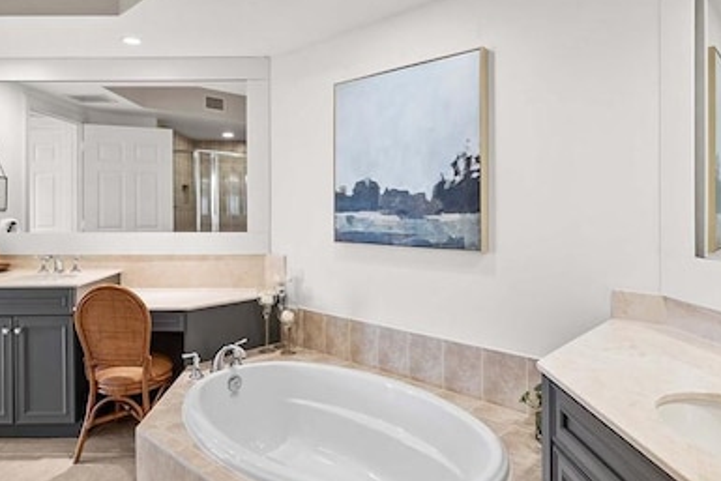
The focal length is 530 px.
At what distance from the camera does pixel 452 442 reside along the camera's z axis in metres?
2.21

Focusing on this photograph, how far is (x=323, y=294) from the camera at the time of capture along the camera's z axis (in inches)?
121

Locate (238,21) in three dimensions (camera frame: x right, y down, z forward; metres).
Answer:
(-0.64, -1.14, 2.64)

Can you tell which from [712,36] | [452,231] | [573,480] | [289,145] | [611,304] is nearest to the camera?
[573,480]

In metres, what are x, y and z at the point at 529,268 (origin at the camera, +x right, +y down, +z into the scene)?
(0.68, 0.11, 2.25)

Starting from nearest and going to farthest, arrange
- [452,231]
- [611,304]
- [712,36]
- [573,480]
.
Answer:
1. [573,480]
2. [712,36]
3. [611,304]
4. [452,231]

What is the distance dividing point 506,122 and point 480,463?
134 centimetres

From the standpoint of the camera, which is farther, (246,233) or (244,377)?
(246,233)

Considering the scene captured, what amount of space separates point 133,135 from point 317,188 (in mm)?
1383

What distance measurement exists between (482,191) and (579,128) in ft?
1.52

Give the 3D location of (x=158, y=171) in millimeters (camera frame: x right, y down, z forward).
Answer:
(-1376, -472, 3466)

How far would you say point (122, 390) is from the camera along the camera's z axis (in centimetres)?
264

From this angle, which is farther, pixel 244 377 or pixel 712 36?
pixel 244 377

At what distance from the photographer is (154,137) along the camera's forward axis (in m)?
3.45

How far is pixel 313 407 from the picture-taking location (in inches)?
107

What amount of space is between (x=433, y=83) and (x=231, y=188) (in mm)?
1600

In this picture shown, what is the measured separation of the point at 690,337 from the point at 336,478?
1.54 metres

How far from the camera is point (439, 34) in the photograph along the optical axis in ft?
8.05

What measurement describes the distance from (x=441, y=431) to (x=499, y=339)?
0.45 meters

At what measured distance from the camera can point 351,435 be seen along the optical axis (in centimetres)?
260

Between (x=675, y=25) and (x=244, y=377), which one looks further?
(x=244, y=377)

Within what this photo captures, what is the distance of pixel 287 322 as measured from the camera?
10.0 feet

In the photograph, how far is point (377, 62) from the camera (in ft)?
8.93
